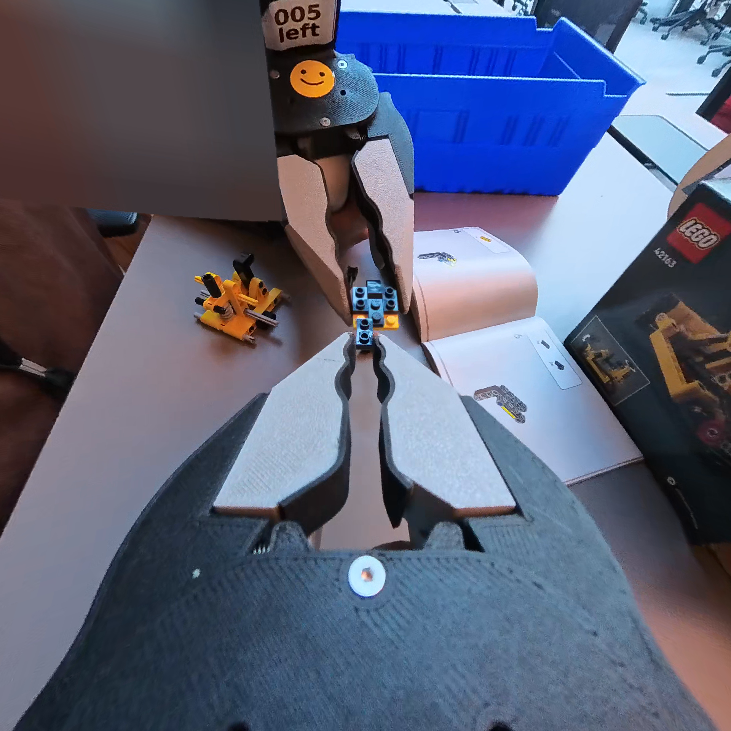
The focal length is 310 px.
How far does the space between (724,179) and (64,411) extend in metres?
0.379

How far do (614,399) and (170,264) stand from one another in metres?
0.365

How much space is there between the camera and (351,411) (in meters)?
0.205

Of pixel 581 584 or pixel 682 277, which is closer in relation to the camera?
pixel 581 584

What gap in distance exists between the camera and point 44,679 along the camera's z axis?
0.440 ft

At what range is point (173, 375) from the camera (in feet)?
0.709

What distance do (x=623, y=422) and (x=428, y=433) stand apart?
0.192 meters

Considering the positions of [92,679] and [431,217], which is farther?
[431,217]

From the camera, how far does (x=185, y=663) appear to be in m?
0.041

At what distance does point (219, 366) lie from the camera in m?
0.221

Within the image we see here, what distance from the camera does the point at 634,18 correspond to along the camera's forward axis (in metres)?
3.664

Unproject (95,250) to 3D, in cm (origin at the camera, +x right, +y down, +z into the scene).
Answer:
(-23.2, -9.9, 26.4)

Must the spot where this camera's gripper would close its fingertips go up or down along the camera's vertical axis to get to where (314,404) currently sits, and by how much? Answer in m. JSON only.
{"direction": "down", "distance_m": 0.026}

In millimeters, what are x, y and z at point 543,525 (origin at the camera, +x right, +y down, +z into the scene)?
(36, 32, 61)

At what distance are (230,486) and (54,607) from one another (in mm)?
169

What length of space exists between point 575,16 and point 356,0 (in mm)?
732

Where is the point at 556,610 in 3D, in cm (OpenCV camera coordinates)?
(2.9, 3.7, 4.6)

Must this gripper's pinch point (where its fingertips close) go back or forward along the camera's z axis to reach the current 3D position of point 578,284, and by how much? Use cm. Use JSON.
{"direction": "forward", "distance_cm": 12.1}

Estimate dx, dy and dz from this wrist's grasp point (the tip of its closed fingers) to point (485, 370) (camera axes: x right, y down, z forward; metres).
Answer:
(0.087, 0.017, 0.068)

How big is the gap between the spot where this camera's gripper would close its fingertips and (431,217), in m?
0.232

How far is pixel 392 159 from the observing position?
176mm

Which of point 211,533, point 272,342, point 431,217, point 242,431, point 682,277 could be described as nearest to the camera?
point 211,533

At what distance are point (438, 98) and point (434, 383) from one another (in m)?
0.294

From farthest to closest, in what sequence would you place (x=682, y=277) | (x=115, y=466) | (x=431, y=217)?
(x=431, y=217), (x=115, y=466), (x=682, y=277)

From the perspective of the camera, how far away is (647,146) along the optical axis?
419mm

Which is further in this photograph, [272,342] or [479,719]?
[272,342]

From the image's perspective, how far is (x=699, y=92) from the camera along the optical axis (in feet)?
8.571
